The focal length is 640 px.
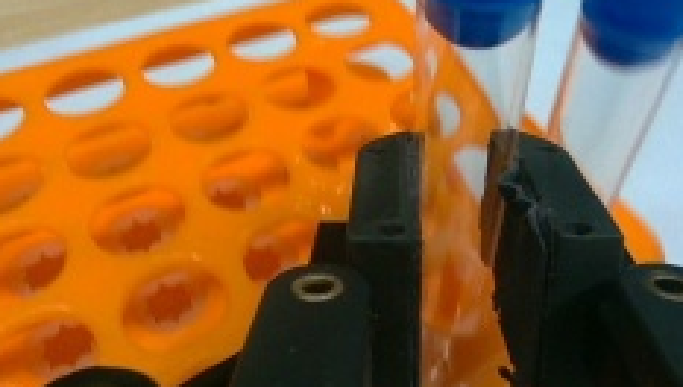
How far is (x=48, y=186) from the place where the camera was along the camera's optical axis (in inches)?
5.31

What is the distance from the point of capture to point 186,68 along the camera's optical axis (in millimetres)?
167

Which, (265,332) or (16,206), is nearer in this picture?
(265,332)

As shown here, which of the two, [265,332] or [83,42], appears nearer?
[265,332]

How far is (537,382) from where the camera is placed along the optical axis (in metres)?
0.080

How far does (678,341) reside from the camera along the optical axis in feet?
0.197

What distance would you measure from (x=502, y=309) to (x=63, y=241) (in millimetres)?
84

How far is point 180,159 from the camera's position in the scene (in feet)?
0.457

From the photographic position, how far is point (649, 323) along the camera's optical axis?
6.3cm

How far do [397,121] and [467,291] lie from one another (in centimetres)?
7.0

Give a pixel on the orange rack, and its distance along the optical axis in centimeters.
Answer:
(68, 224), 12.8 centimeters

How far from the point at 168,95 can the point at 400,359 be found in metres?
0.097

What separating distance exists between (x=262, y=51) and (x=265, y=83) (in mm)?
17

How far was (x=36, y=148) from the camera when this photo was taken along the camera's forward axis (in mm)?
143

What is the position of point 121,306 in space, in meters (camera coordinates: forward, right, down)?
(0.115, -0.038, 0.020)

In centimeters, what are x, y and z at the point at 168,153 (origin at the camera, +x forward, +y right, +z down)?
(14.1, -3.7, -0.9)

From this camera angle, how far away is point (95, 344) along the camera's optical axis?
0.111 m
